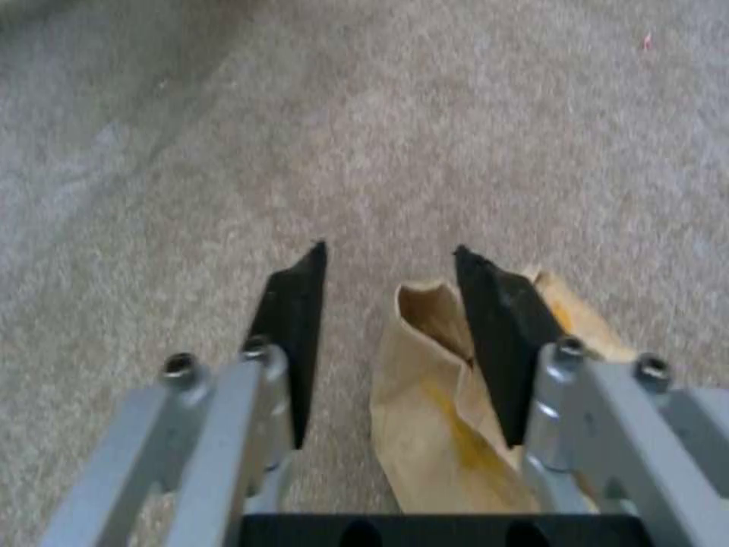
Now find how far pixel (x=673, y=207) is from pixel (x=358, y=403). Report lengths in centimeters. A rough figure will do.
24 cm
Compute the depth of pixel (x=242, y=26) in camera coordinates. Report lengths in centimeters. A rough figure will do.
34 cm
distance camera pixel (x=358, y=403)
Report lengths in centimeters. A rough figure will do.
21 cm
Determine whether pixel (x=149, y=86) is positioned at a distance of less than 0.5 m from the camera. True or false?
true
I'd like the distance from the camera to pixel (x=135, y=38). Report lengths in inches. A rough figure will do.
13 in
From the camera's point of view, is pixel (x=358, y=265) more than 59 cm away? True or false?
false
